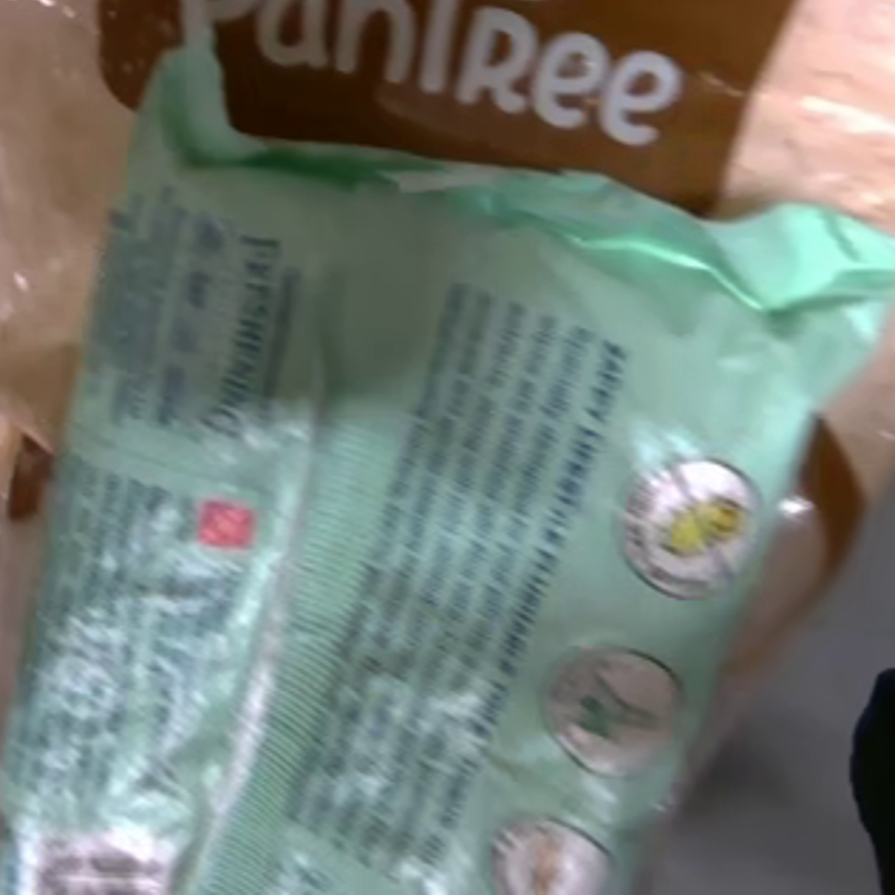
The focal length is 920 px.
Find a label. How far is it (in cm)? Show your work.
Pixel: (508, 18)
Opposite edges: (103, 41), (774, 41)
Apparent size = 774 - 103 = 671 px
True size ≈ 7.0 cm
Distance = focal length * true size / apparent size = 920 * 7.0 / 671 = 9.6 cm
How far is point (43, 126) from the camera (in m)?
0.104
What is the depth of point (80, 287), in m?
0.107
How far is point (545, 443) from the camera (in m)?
0.084
